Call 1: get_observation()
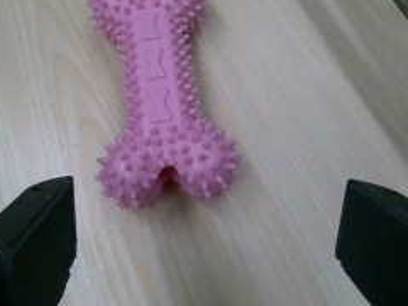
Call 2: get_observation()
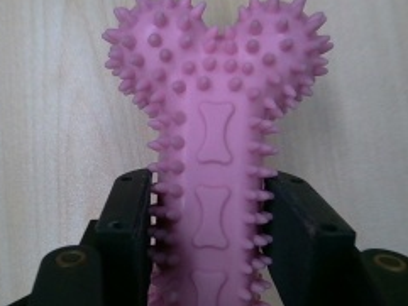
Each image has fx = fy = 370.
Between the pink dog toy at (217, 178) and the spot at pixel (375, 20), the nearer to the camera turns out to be the pink dog toy at (217, 178).
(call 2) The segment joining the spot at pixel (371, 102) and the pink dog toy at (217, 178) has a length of 0.087 m.
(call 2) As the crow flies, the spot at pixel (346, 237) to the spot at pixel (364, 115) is 0.081 m.
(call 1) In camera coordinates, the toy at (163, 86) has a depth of 0.157 m.
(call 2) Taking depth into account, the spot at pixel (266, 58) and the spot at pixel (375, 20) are 0.082 m apart.
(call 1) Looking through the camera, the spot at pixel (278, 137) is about 0.178 m away.
